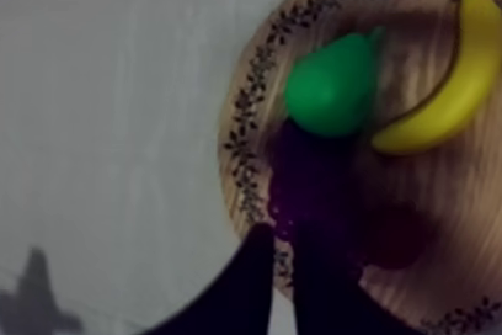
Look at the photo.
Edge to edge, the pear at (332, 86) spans 6 centimetres.
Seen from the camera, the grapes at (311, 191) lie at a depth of 34 centimetres.
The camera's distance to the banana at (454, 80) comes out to 32 centimetres.
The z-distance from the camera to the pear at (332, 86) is 34 centimetres.
